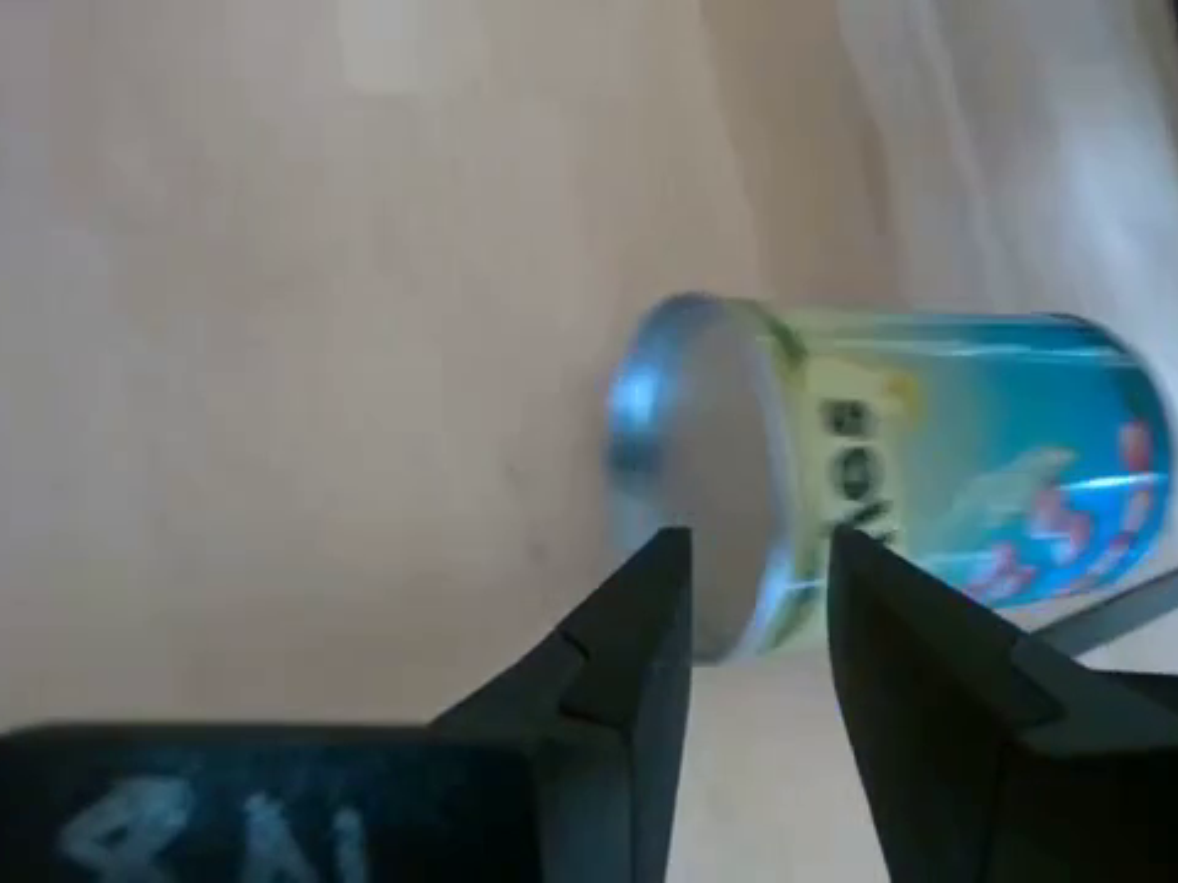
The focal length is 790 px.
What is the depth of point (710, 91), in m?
0.208
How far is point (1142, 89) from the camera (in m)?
0.304
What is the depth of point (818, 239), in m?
0.215
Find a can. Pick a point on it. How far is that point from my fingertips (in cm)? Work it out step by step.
Where the fingertips would meet: at (754, 570), depth ≈ 10.9 cm
Can: at (958, 432), depth ≈ 13.2 cm
Ahead = object depth − fingertip depth = 13.2 − 10.9 = 2.3 cm
Right of the fingertips ≈ 3.6 cm
Down from the fingertips ≈ -1.9 cm
Straight-line distance = √(ahead² + right² + down²) = √(2.3² + 3.6² + (-1.9)²) = 4.7 cm
